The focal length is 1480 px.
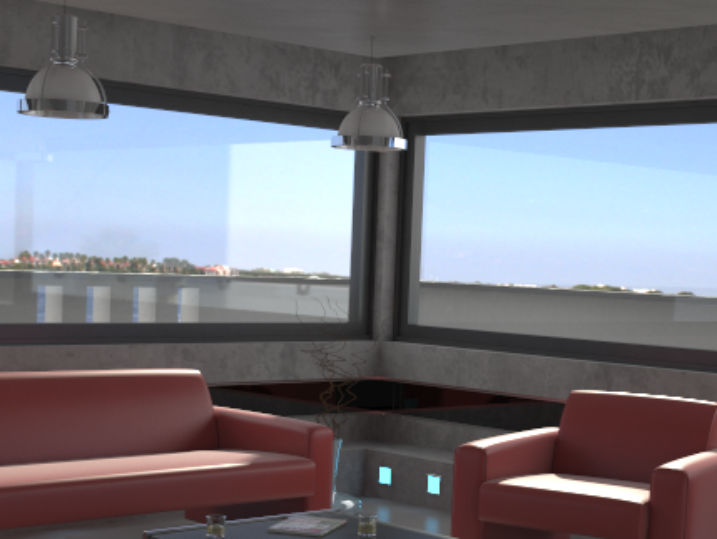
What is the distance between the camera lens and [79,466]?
677cm

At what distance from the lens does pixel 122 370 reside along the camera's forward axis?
7717 mm

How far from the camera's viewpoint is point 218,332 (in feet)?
30.0

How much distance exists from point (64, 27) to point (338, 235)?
3.73 metres

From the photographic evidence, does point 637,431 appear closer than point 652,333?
Yes

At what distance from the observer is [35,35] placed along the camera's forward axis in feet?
26.7

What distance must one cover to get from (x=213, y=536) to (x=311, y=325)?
159 inches

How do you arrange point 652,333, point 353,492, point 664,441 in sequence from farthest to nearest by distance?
point 353,492
point 652,333
point 664,441

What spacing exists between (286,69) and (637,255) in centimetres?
246

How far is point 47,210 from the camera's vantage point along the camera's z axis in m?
8.38

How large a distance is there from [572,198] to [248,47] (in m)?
2.16

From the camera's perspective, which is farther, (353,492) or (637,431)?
(353,492)

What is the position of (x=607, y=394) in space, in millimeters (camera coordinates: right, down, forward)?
(1268, 634, 7500)

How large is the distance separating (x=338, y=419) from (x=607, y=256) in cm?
213

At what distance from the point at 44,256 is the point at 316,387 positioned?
2090 millimetres

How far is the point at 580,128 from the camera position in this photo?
897cm

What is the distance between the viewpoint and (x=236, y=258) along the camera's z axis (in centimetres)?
930

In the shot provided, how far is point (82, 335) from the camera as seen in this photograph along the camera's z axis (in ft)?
27.8

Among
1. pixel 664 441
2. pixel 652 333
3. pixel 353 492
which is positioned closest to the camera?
pixel 664 441

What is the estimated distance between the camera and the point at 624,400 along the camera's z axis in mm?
7417

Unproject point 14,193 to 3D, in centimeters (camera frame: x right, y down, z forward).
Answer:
(-189, -41, 824)

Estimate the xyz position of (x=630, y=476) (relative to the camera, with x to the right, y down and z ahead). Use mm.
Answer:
(1344, 1017, 7232)
